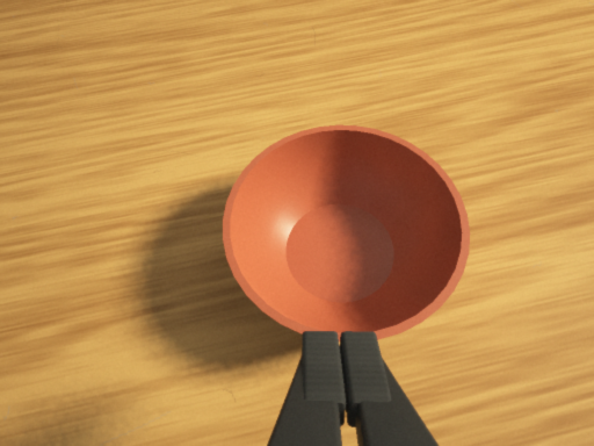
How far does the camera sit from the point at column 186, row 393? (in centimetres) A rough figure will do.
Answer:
Approx. 16 cm.
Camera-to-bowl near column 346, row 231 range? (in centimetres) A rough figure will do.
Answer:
Approx. 18 cm.
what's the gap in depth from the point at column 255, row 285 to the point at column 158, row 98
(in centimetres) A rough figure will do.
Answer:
Approx. 9 cm.
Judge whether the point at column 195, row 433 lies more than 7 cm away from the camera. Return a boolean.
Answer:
True
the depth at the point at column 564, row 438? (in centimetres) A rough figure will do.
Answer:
Approx. 14 cm.
